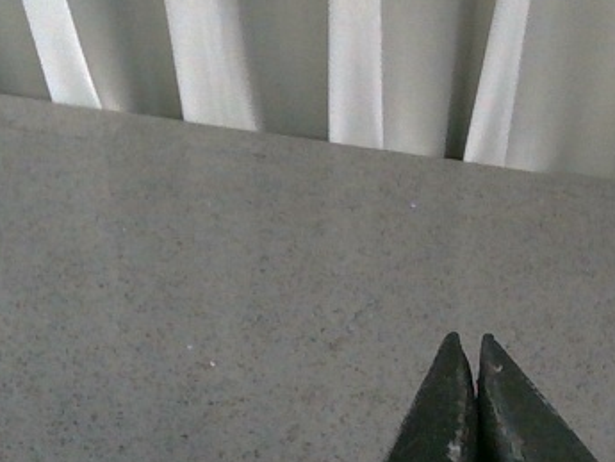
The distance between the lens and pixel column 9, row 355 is 46 centimetres.
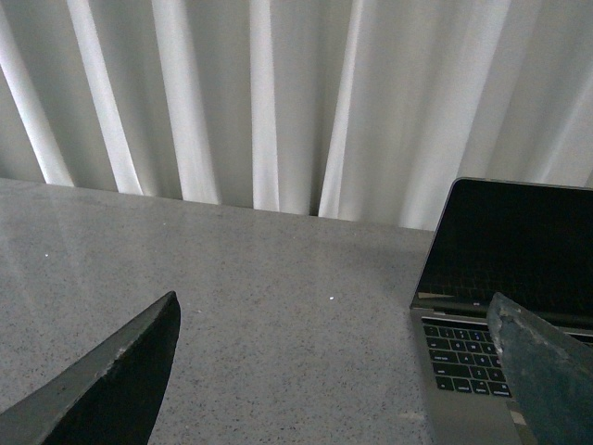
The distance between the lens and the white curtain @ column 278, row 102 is 58 centimetres.
